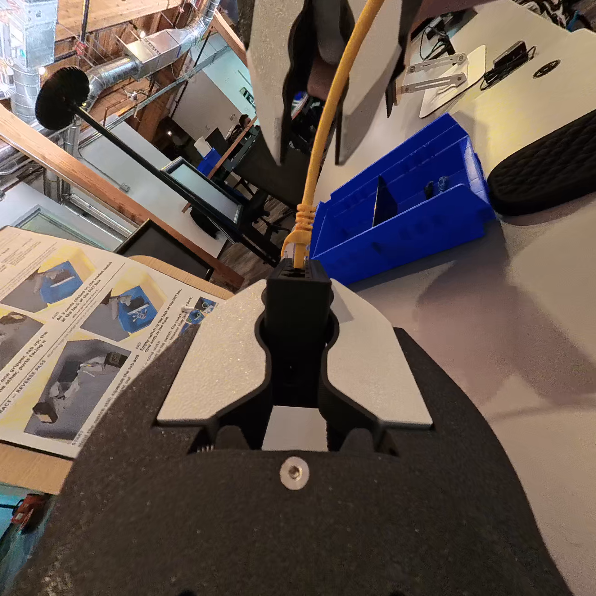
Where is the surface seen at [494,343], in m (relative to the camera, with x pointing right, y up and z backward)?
(0.211, -0.048, -0.268)

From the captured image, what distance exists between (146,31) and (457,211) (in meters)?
7.058

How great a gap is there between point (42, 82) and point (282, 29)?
4.941m

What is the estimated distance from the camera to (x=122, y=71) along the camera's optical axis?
3458 millimetres

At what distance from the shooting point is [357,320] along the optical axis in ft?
0.322

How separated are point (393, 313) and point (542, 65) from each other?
0.554m

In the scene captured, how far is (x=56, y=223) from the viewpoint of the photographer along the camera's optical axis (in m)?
3.320

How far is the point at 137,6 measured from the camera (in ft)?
11.678

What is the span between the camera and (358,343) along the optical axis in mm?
87

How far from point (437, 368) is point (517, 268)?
12.18 inches

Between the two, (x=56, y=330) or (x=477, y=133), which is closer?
(x=56, y=330)

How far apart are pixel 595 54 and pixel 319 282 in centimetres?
66.1

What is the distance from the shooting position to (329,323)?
10.0 cm

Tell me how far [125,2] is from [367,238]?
5564mm

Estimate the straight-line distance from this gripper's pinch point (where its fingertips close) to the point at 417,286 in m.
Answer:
0.300

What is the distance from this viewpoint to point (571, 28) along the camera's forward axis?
41.67 inches

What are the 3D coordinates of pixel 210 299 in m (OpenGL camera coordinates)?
(-0.165, -0.003, -0.470)

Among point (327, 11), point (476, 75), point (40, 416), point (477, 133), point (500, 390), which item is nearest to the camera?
point (327, 11)

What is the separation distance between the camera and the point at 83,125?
13.250 feet

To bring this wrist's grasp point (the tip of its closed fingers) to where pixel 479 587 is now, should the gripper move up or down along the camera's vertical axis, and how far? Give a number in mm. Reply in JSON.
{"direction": "down", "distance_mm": 51}

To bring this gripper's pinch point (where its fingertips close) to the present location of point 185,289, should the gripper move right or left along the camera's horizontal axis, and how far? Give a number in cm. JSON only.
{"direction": "left", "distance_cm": 20.7}

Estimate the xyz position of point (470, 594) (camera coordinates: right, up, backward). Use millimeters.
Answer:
(25, -43, -37)

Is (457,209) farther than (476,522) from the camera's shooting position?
Yes

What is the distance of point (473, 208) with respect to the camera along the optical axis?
314mm

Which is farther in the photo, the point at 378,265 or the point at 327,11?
the point at 378,265

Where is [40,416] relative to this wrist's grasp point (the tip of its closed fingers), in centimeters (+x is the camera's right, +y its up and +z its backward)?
(-31.9, -15.5, -16.6)

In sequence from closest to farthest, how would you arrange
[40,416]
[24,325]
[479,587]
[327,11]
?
[479,587]
[327,11]
[40,416]
[24,325]
